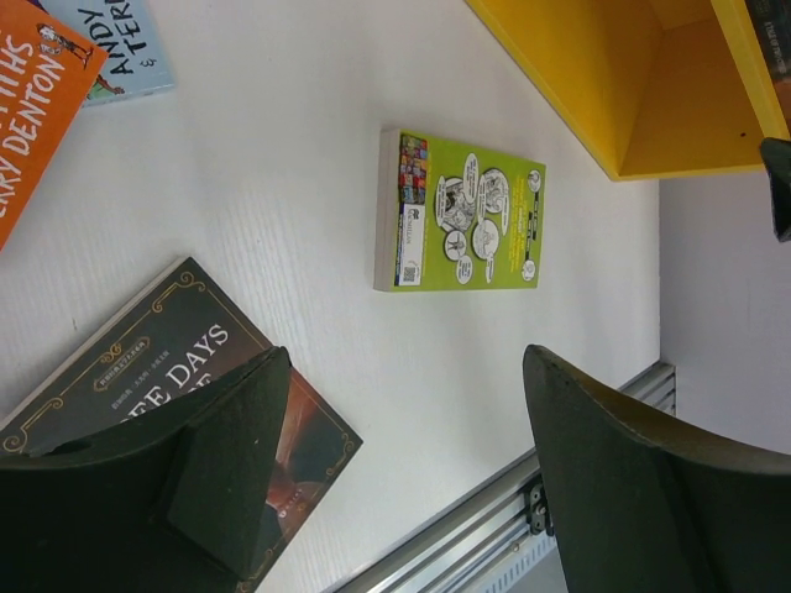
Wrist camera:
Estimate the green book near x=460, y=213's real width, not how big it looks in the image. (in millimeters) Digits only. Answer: 129
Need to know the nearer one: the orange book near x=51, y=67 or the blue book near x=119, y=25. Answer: orange book
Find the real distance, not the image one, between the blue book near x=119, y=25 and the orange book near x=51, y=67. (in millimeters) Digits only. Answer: 55
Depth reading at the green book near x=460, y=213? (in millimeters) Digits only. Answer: 431
